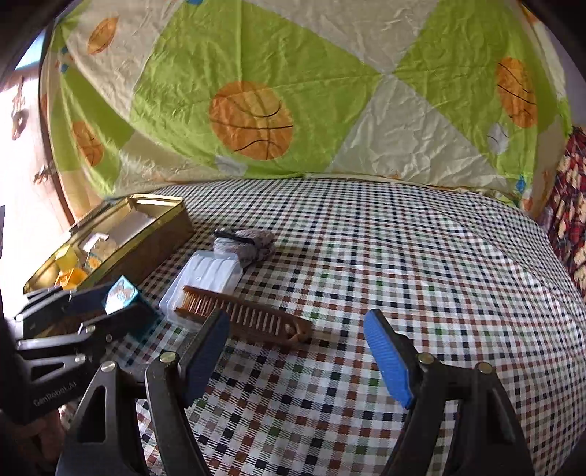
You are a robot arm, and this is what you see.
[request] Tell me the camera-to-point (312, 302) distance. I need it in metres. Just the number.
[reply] 0.193
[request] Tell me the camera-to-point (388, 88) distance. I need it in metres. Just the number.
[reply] 0.276
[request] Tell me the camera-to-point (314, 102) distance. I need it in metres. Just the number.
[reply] 0.314
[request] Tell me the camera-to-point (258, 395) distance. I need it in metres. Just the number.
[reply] 0.129
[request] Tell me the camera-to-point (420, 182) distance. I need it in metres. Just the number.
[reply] 0.368
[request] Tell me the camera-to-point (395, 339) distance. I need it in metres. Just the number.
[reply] 0.083
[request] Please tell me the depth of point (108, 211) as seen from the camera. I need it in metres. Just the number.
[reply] 0.306
